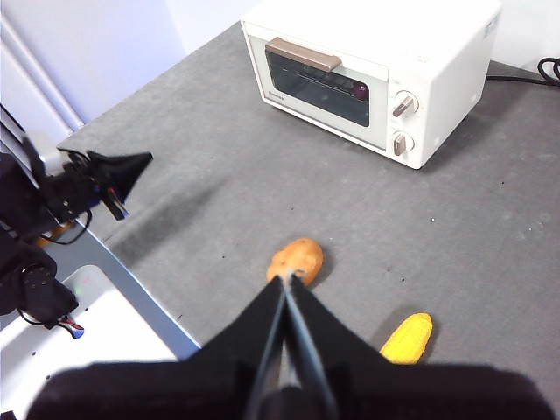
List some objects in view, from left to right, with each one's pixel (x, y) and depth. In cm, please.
orange potato: [304, 257]; 54.7 cm
white toaster oven: [393, 79]; 54.1 cm
yellow corn: [409, 341]; 47.1 cm

